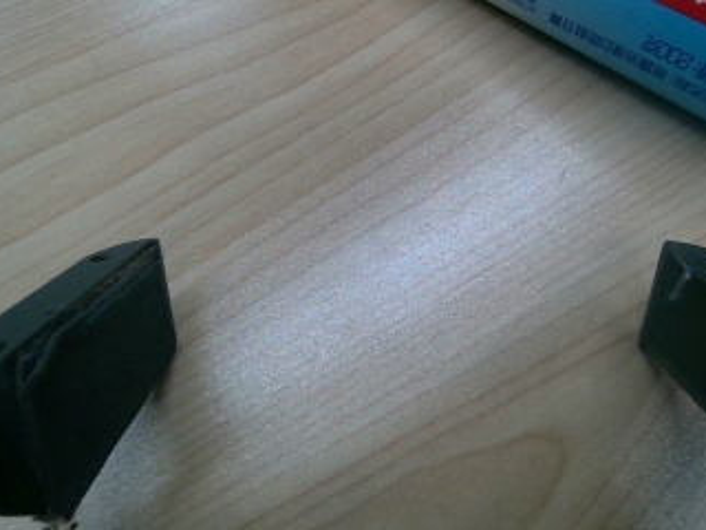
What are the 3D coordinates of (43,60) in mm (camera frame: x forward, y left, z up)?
(130, 82, 54)

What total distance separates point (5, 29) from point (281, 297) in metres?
0.111

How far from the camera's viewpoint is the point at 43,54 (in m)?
0.131

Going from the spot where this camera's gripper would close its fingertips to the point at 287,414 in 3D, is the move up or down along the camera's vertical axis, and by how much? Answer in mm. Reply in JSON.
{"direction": "down", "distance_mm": 27}

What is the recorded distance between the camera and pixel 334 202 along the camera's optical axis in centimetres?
11.2

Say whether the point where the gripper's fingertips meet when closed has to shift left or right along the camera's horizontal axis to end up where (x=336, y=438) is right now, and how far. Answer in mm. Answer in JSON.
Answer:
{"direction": "left", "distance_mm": 19}

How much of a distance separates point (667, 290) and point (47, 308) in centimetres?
9.3

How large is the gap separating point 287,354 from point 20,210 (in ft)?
0.234

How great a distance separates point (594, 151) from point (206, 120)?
0.320 feet

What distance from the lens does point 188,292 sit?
105 mm

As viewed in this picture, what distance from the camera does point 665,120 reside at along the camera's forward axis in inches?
4.70

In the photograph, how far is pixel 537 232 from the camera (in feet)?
0.356

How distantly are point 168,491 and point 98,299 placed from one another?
4.4 cm

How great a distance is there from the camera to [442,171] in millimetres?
115

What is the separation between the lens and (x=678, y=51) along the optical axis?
10.3cm

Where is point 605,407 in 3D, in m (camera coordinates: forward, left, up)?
(0.094, -0.051, -0.029)

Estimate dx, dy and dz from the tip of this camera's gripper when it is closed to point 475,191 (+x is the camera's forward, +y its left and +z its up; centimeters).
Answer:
(0.2, -1.4, 2.0)

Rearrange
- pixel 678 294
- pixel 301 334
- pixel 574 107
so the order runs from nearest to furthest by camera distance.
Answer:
1. pixel 678 294
2. pixel 301 334
3. pixel 574 107

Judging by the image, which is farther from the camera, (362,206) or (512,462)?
(362,206)

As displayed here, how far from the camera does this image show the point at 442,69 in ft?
0.415

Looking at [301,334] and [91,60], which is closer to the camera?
[301,334]

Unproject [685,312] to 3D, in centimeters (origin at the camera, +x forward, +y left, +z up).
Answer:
(7.4, -5.3, -0.8)

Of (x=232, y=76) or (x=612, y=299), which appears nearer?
(x=612, y=299)

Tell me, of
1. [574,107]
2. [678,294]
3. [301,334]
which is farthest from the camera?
[574,107]

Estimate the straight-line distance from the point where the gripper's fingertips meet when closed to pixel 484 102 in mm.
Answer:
49

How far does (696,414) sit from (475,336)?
0.047m

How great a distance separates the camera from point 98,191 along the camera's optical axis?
0.115 metres
